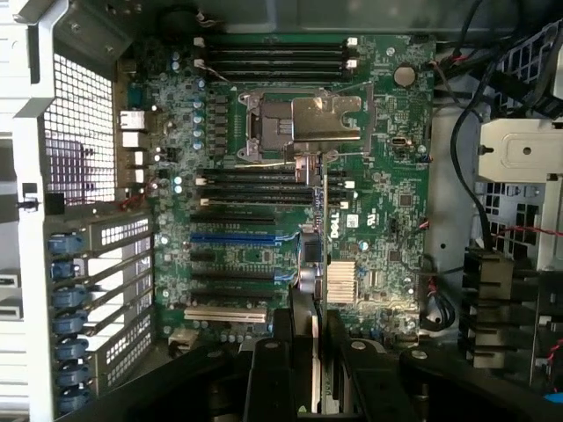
> How much further from the camera does point [487, 105] appear to be than point [287, 367]? [cm] A rough figure will do.
approximately 24 cm
> Estimate the real-world distance between point [308, 75] and point [68, 260]. [cm] A rough figure will do.
approximately 27 cm
> From where the camera sits, does point [359, 204] lie nearer than point [68, 260]? Answer yes or no.
no
> Give the depth of point [256, 57] relative to the camera. [cm] A rough figure will do.
approximately 34 cm
